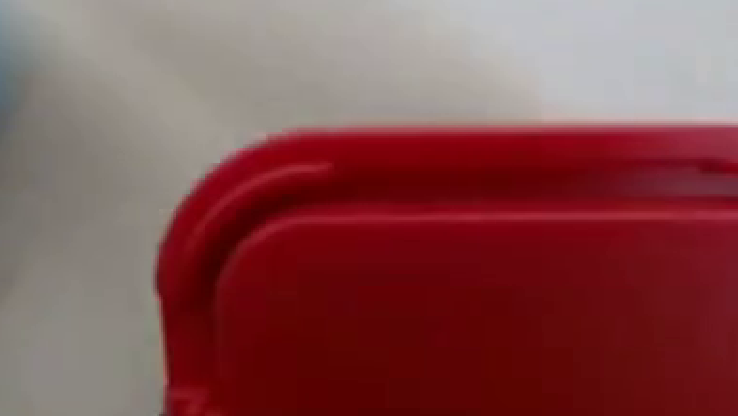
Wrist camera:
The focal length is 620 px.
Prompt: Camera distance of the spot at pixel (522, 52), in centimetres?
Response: 14.2

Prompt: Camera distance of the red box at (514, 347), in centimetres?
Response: 4.9

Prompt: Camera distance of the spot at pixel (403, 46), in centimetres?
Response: 14.6

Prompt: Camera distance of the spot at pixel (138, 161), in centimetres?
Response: 15.6

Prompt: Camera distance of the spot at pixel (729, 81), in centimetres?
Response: 13.7

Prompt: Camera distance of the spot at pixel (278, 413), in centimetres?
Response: 5.1

